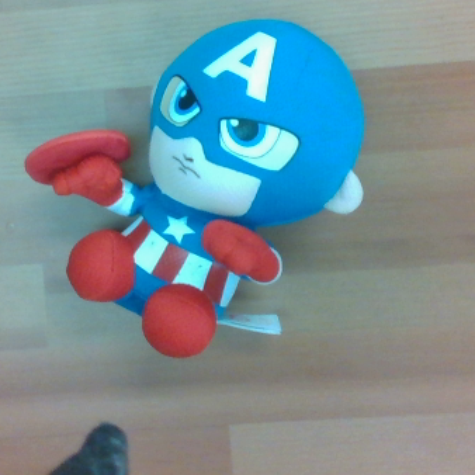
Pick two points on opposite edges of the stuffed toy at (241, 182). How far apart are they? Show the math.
True size ≈ 14.8 cm
Edge pixels: (78, 293), (360, 103)
Size in the image = √((360 − 78)² + (293 − 103)²) = 340 px
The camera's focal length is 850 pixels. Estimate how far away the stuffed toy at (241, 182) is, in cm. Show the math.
Distance = focal length × true size / size in the image = 850 × 14.8 / 340 = 37.0 cm
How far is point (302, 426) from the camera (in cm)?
42.4
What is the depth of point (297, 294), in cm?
42.6
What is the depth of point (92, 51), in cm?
43.4
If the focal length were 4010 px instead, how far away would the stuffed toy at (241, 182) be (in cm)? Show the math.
Distance = focal length × true size / size in the image = 4010 × 14.8 / 340 = 174.6 cm
